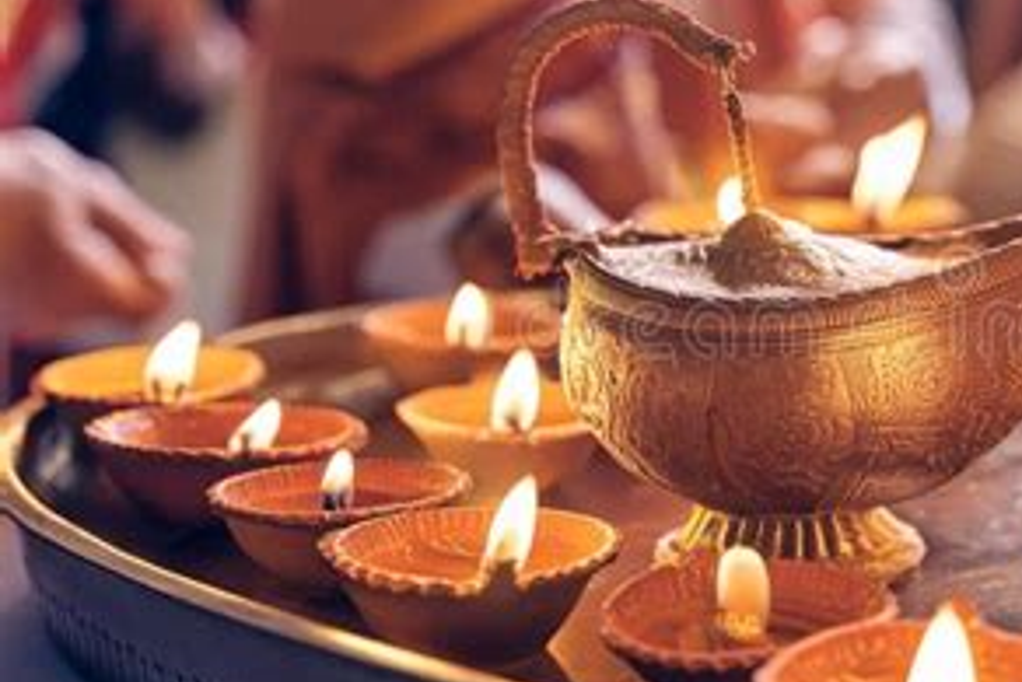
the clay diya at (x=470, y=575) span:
2.4 inches
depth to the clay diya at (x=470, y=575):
33.6 inches
